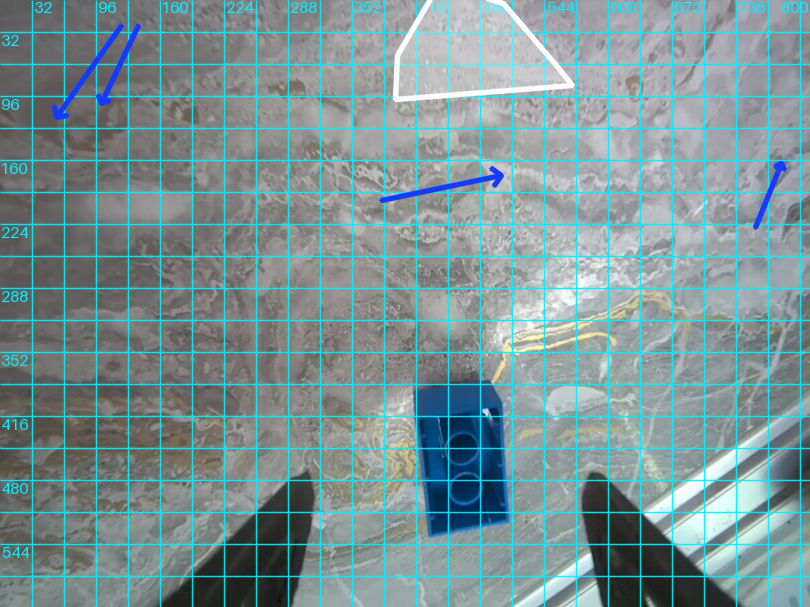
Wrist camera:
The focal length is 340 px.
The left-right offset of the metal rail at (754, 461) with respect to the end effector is 6.2 inches right.
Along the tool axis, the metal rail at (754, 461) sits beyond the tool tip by 2.2 inches.
